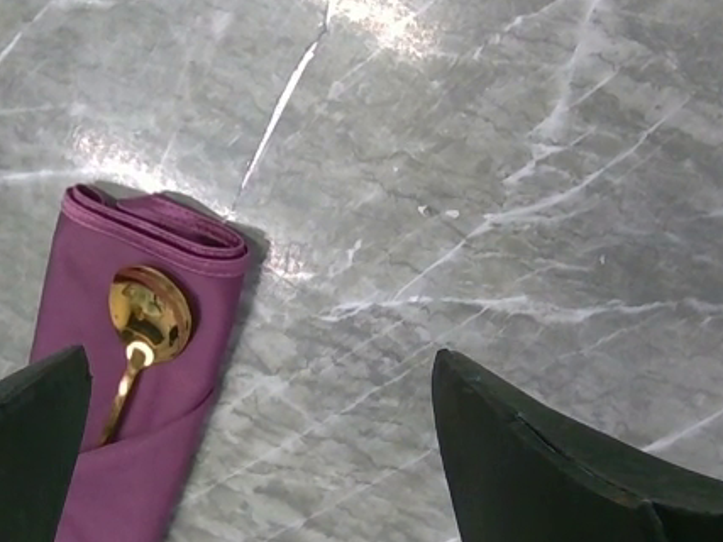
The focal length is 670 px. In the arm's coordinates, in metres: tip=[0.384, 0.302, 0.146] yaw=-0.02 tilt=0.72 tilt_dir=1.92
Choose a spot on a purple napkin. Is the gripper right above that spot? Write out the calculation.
Purple napkin: pixel (126, 481)
Spot straight below the gripper: (367, 264)
Offset right in the image ~ -0.107 m
Offset up in the image ~ -0.104 m
Image right, in the arm's axes = (cos(yaw), sin(yaw)) = (cos(-0.02), sin(-0.02)) = (1.000, -0.020)
Image up, in the arm's axes = (-sin(yaw), cos(yaw)) = (0.020, 1.000)
Move = offset right * image right + offset up * image up = -0.107 * (1.000, -0.020) + (-0.104) * (0.020, 1.000) = (-0.109, -0.102) m
Goal = tip + move = (0.384, 0.302) + (-0.109, -0.102) = (0.275, 0.200) m
Length of the move = sqrt((-0.109)**2 + (-0.102)**2) = 0.149 m
Lined up (within 0.02 m)? 0.149 >= 0.02, so no
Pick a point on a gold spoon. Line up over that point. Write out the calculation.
Gold spoon: pixel (149, 305)
Spot straight below the gripper: (367, 264)
Offset right in the image ~ -0.084 m
Offset up in the image ~ -0.016 m
Image right, in the arm's axes = (cos(yaw), sin(yaw)) = (cos(-0.02), sin(-0.02)) = (1.000, -0.020)
Image up, in the arm's axes = (-sin(yaw), cos(yaw)) = (0.020, 1.000)
Move = offset right * image right + offset up * image up = -0.084 * (1.000, -0.020) + (-0.016) * (0.020, 1.000) = (-0.084, -0.014) m
Goal = tip + move = (0.384, 0.302) + (-0.084, -0.014) = (0.300, 0.288) m
Length of the move = sqrt((-0.084)**2 + (-0.014)**2) = 0.085 m
Lined up before the move (within 0.02 m)? 0.085 >= 0.02, so no
